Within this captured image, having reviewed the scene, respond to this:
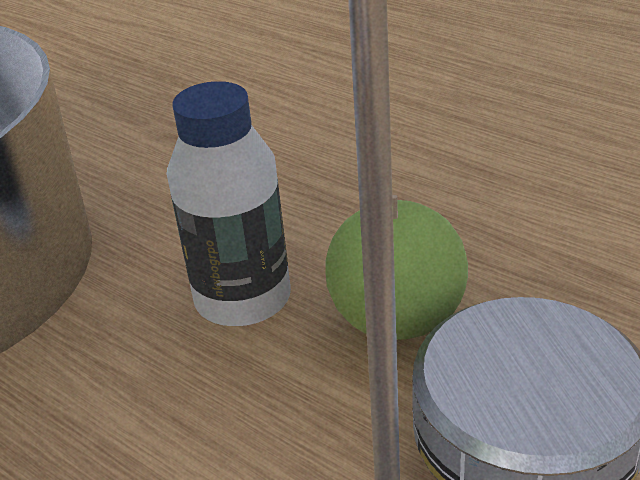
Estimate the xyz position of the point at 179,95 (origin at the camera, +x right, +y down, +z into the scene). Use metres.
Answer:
(-0.056, -0.058, 0.362)

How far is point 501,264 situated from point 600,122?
142mm

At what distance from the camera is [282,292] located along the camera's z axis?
15.97 inches

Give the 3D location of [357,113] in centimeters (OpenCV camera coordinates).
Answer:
(0.9, -2.9, 21.0)

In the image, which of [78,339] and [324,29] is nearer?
[78,339]

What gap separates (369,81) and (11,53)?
30.0 centimetres

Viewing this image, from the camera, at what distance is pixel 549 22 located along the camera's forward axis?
62.0 cm

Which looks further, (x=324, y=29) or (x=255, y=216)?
(x=324, y=29)

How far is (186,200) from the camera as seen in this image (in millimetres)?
365

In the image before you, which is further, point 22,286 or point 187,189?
point 22,286

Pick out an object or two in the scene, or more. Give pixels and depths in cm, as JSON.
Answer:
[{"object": "can", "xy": [527, 395], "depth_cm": 31.3}]

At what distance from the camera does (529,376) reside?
0.319 meters

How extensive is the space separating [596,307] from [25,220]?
9.81 inches

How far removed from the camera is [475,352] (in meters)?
0.331

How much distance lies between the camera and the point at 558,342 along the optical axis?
331mm

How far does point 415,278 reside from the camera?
1.158 feet

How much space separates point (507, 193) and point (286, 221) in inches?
4.52

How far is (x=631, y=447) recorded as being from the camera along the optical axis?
0.298 m
